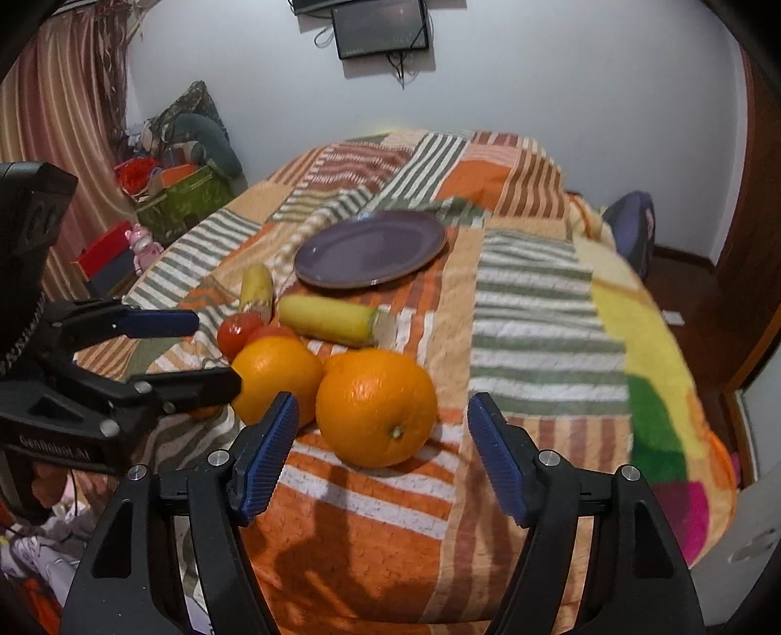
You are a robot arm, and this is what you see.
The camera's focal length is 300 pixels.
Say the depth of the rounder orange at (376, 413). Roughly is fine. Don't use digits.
Six inches

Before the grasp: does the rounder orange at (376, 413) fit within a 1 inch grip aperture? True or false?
False

